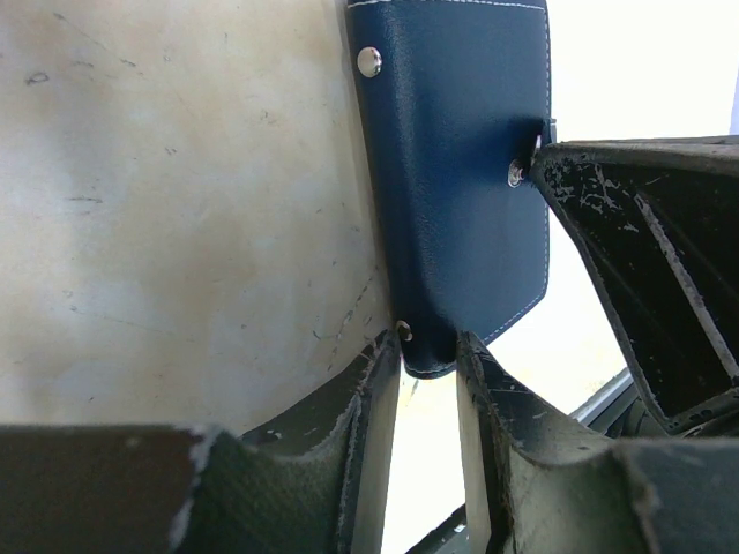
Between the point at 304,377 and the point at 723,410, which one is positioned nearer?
the point at 723,410

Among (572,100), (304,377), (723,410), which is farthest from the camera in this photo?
(572,100)

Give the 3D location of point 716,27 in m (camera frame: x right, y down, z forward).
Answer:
(0.265, -0.192, 0.353)

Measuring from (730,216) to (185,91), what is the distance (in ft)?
0.364

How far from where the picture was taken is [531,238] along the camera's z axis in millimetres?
176

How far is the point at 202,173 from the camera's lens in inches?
4.15

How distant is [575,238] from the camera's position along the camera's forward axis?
13.4cm

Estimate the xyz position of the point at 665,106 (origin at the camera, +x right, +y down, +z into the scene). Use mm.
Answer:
(189, -109, 299)

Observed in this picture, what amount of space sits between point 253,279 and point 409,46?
0.222 ft

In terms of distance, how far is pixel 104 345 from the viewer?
9.8cm

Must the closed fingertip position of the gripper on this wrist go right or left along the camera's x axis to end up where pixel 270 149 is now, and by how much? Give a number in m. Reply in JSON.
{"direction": "left", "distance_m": 0.038}

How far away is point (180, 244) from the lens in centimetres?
10.5

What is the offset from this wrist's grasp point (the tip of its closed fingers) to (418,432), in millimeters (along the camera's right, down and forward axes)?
(2, 35, 25)

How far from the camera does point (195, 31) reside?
99 mm

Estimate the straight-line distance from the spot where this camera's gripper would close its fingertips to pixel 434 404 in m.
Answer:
0.039

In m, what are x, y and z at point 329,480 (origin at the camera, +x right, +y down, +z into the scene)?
(-0.005, 0.029, 0.070)

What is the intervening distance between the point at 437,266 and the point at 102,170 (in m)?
0.085

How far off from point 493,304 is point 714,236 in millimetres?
78

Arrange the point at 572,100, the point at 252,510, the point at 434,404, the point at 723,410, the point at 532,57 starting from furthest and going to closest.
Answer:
the point at 572,100 → the point at 434,404 → the point at 532,57 → the point at 723,410 → the point at 252,510

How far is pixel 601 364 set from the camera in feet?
0.960

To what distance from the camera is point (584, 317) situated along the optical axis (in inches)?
10.29

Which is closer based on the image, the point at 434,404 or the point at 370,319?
the point at 370,319

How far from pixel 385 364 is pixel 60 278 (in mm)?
73

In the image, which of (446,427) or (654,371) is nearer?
(654,371)

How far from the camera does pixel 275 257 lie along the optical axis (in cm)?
12.1

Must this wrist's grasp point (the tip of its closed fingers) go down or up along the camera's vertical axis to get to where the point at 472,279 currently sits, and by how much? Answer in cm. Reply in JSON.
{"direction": "up", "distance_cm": 1.8}
